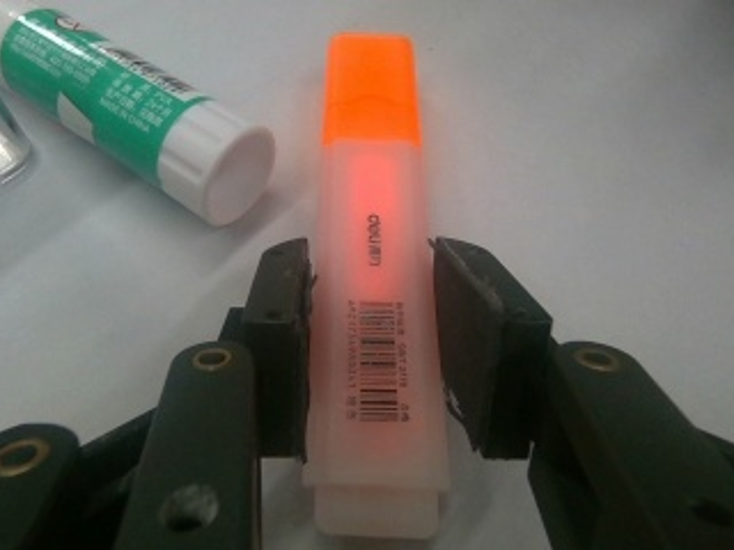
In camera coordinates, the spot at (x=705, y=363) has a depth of 113mm.
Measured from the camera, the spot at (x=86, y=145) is 131mm away.
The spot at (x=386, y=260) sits 91mm from the camera.
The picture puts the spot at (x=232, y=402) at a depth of 61mm.
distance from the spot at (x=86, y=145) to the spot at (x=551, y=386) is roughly 130mm
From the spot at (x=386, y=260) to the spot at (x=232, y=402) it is 41mm.
